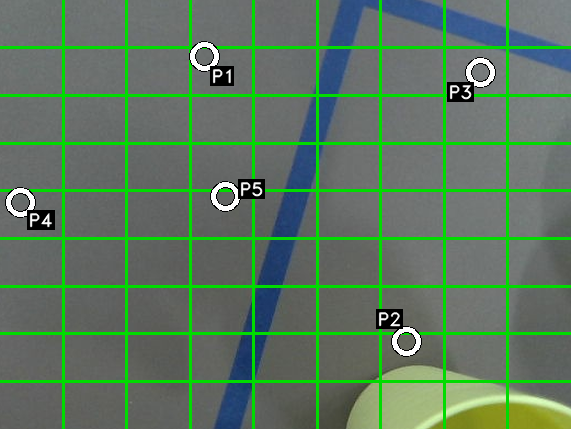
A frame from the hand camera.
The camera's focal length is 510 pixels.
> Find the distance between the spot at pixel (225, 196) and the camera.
20.3 cm.
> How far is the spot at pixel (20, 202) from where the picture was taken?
20.0 cm.
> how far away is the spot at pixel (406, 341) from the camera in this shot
20.0 cm.
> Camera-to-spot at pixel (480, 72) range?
20.9 cm.
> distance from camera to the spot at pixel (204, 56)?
20.7 cm.
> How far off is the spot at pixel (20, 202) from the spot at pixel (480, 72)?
19.0 cm.
